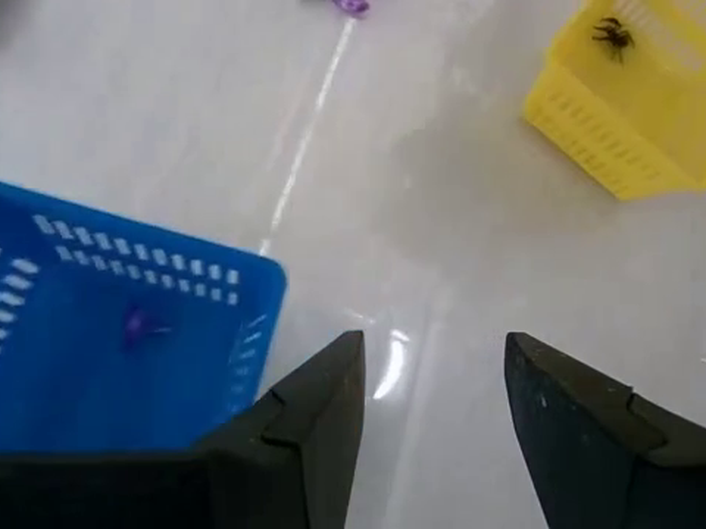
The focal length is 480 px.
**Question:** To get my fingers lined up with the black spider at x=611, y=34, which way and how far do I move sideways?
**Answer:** 5.5 in right or so.

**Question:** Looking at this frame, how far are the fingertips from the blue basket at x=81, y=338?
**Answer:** Looks like 6.7 in.

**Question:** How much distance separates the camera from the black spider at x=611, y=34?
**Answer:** Roughly 12.9 in.

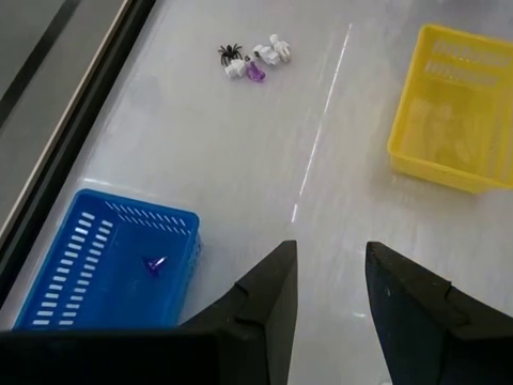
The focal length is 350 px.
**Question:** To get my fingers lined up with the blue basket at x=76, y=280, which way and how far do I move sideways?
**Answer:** 8.3 in left or so.

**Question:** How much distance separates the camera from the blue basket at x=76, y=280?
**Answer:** Roughly 12.0 in.

